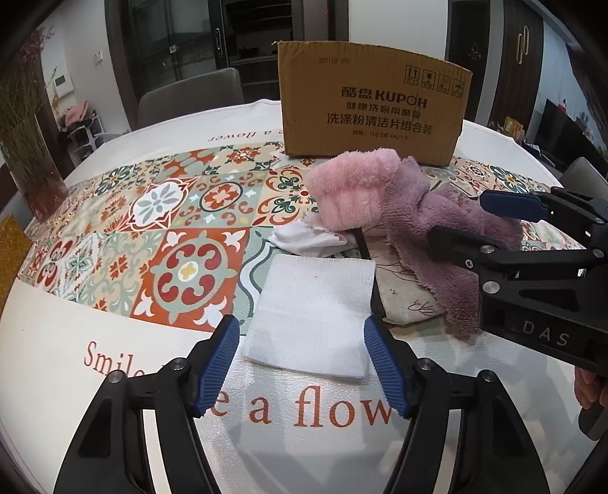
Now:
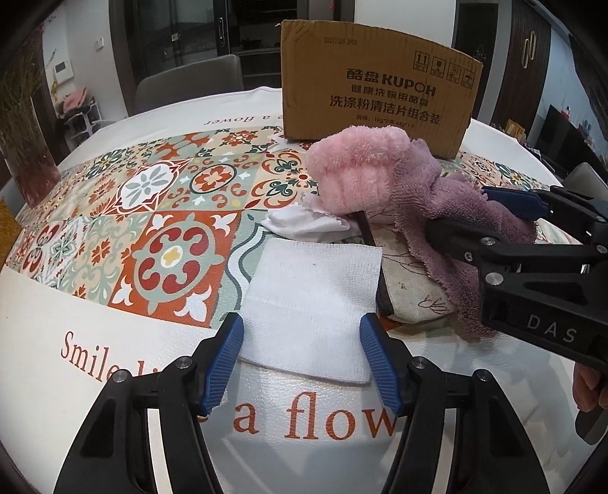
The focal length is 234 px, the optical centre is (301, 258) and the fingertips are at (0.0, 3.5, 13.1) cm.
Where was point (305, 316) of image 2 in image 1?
[309, 323]
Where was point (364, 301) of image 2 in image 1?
[360, 308]
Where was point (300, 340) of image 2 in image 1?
[304, 343]
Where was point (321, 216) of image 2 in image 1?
[321, 232]
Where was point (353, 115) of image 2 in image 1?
[349, 131]
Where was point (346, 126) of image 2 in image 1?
[341, 150]
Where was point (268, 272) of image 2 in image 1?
[276, 284]
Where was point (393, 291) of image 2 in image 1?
[385, 297]
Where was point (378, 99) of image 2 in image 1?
[372, 114]
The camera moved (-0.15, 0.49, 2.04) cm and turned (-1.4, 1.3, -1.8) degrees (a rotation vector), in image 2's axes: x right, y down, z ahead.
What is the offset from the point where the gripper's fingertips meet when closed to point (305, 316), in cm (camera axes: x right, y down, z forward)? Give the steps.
Match in image 1: (309, 323)
Lens distortion: small
With the camera's turn undone = (309, 323) rotated by (1.4, -1.3, 1.8) degrees = (302, 317)
Disparity in x = 302 - 305 = -3 px, too small to triangulate
Estimated depth ≈ 12.6 cm
Right of the camera = (x - centre x) · depth / focal length = (305 - 301) · 12.6 / 234 = 0.2 cm
Down from the camera = (y - centre y) · depth / focal length = (316 - 258) · 12.6 / 234 = 3.1 cm
Offset = (right, down, depth) - fingertips = (0.2, 3.1, 12.6) - (0.0, 3.5, 13.1) = (0.2, -0.4, -0.5) cm
Between the fingers? yes
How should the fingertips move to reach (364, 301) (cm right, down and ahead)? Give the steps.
Match in image 1: (360, 308)
Lens distortion: small
With the camera's turn undone = (360, 308) rotated by (1.4, -1.3, 1.8) degrees = (353, 304)
Disparity in x = 353 - 364 = -11 px
Pixels from centre = 353 - 301 = 52 px
Depth = (focal length · move right - pixels from centre · move ahead) / disparity = (234 · (-0.15) - 52 · 2.04) / (-11) = (-35.1 - 106.08) / (-11) = -141.18 / (-11) = 12.8 cm
Right of the camera ≈ 3.6 cm
Down from the camera ≈ 2.5 cm
Offset = (right, down, depth) - fingertips = (3.6, 2.5, 12.8) - (0.0, 3.5, 13.1) = (3.6, -1.0, -0.3) cm
Between the fingers? maybe
